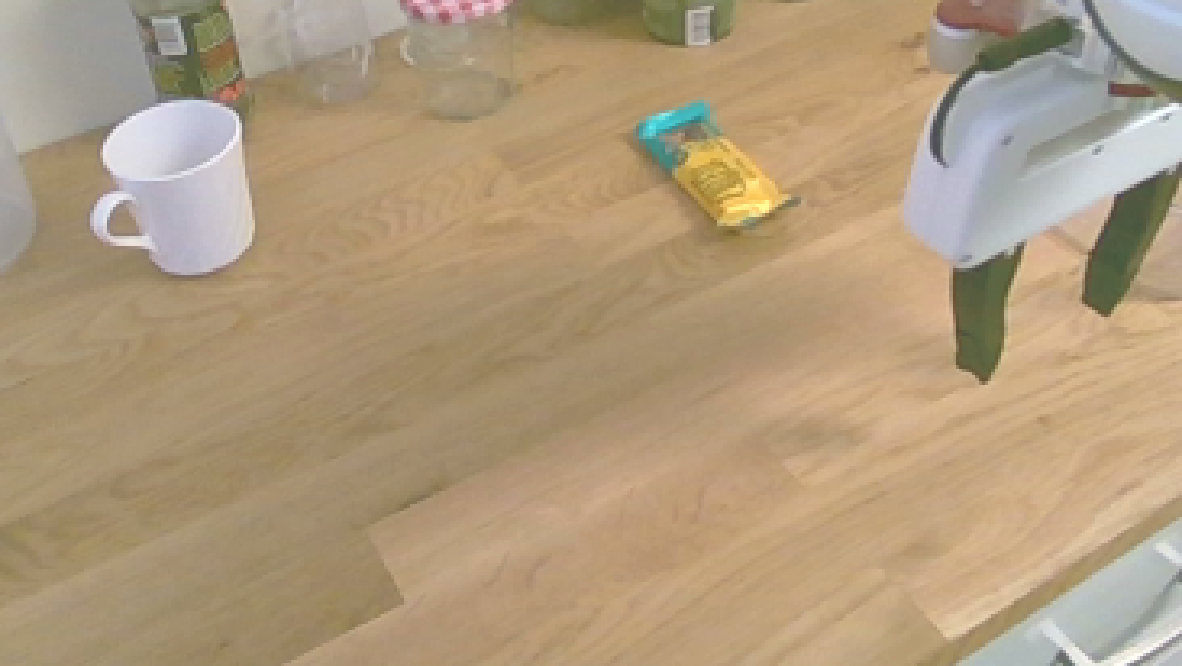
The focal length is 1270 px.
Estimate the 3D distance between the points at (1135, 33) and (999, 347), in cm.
24.6
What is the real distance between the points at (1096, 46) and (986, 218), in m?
0.08
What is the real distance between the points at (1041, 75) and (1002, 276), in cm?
9.9
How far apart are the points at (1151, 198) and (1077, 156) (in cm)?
9.4
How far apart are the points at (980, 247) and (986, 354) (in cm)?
9.3
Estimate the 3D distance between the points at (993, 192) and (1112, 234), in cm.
15.4
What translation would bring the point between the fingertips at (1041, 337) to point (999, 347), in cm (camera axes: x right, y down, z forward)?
-3.6, -0.1, -4.1
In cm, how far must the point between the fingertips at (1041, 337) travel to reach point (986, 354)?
5.5
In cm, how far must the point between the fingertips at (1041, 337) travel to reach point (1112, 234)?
6.1
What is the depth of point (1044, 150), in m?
0.52
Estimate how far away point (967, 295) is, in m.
0.58
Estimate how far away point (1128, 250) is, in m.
0.62
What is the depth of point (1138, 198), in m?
0.60
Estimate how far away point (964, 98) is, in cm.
49.1
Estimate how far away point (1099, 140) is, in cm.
53.0
